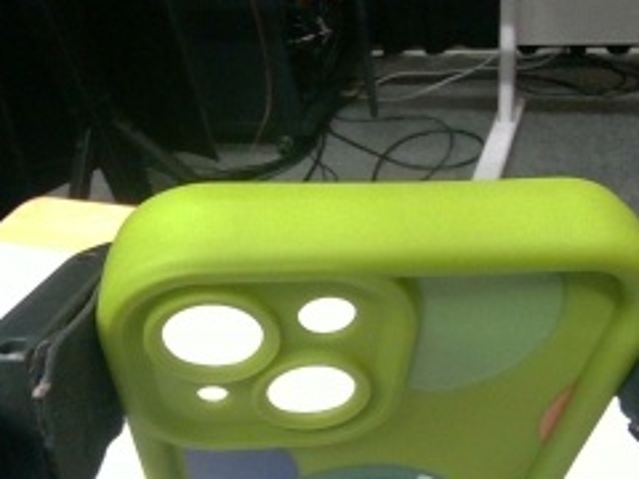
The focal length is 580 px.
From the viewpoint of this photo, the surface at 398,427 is 3.5 inches away.
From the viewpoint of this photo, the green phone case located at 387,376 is 3.1 inches away.
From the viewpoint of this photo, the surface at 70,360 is 2.7 inches away.
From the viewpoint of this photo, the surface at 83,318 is 2.8 inches away.
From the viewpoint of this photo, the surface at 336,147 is 70.4 inches away.
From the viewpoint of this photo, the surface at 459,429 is 3.5 inches away.
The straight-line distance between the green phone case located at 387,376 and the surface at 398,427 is 0.6 inches.
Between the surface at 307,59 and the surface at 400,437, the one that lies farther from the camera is the surface at 307,59.
